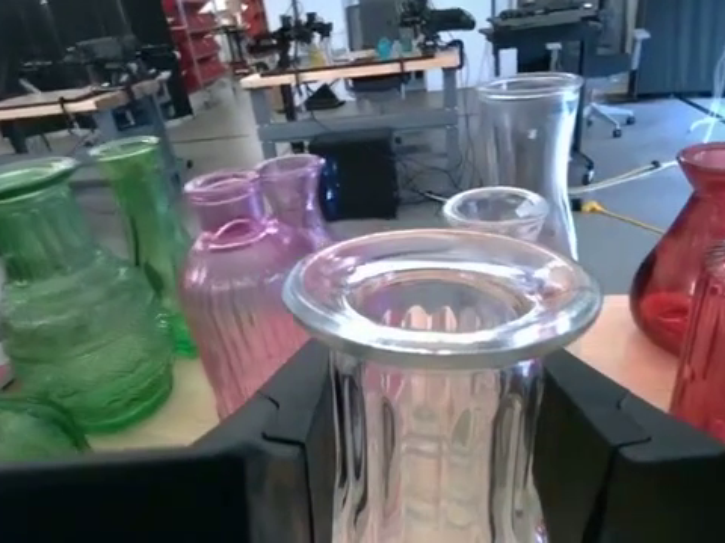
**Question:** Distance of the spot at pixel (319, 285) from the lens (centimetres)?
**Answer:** Around 8.9 centimetres.

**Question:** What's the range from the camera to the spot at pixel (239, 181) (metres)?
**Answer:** Around 0.200 metres.

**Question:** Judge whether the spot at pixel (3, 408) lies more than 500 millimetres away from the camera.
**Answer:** No.

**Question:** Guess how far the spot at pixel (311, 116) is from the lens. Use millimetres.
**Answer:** Around 3285 millimetres.

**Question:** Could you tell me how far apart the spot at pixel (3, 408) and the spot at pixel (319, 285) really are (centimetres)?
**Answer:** Around 18.1 centimetres.

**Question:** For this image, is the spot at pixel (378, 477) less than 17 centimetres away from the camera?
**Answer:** Yes.

